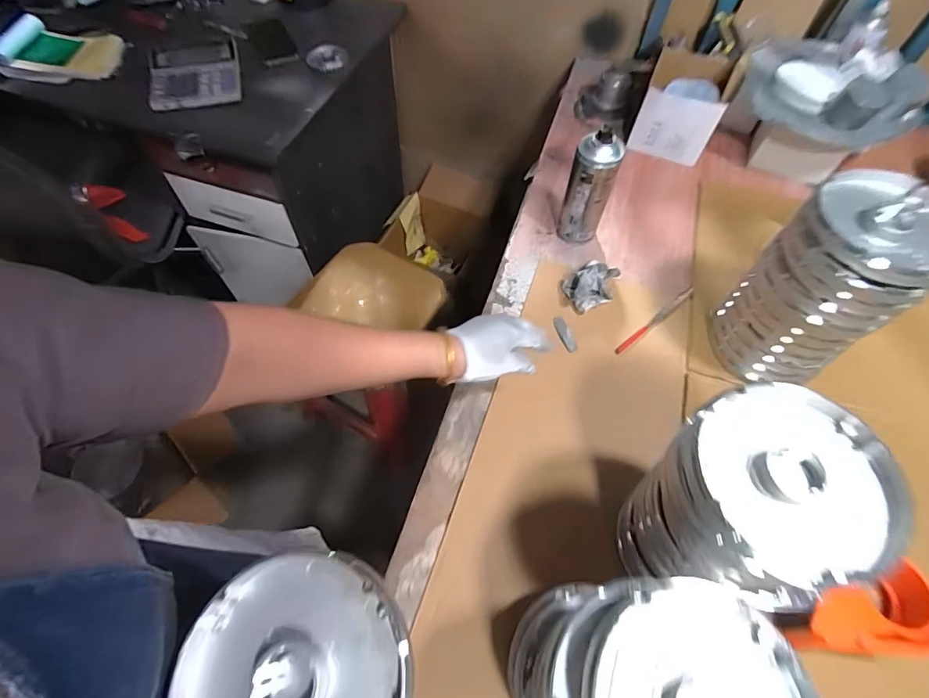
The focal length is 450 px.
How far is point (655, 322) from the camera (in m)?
0.654
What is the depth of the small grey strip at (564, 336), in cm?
63.6
